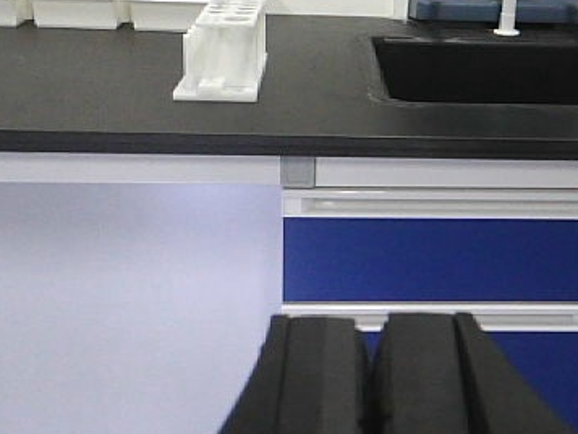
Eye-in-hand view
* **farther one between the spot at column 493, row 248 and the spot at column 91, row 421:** the spot at column 91, row 421
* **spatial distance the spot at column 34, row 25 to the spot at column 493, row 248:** 0.871 meters
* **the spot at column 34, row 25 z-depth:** 1.360 meters
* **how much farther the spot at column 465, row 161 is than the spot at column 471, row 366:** 0.756 meters
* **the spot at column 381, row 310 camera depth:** 0.932 meters
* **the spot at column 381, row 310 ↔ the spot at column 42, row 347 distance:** 0.654 meters
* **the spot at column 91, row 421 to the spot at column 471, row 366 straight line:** 1.382 meters
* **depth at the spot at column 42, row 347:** 1.348 meters
